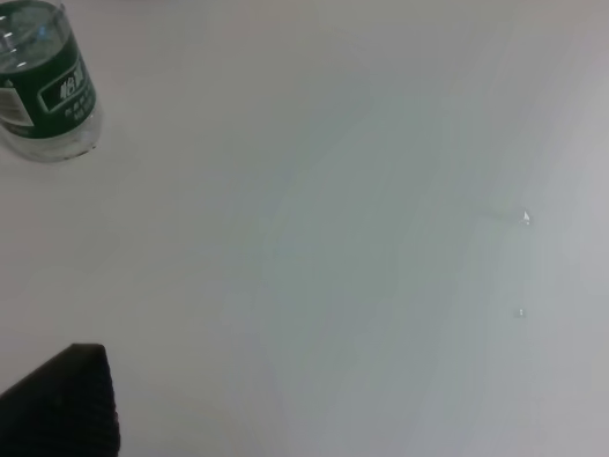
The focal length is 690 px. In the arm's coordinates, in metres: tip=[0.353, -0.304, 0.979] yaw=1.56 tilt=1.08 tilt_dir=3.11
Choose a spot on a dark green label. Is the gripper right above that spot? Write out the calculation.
Dark green label: pixel (47, 91)
Going straight down, the gripper lands: below the image
Offset right in the image ≈ -0.175 m
Offset up in the image ≈ 0.256 m
Image right, in the arm's axes = (cos(yaw), sin(yaw)) = (cos(1.56), sin(1.56)) = (0.011, 1.000)
Image up, in the arm's axes = (-sin(yaw), cos(yaw)) = (-1.000, 0.011)
Move = offset right × image right + offset up × image up = -0.175 × (0.011, 1.000) + 0.256 × (-1.000, 0.011) = (-0.258, -0.172) m
New position = tip + move = (0.353, -0.304) + (-0.258, -0.172) = (0.095, -0.476) m
Distance to move = √((-0.258)² + (-0.172)²) = 0.310 m
Lined up (within 0.02 m)? 0.310 ≥ 0.02, so no
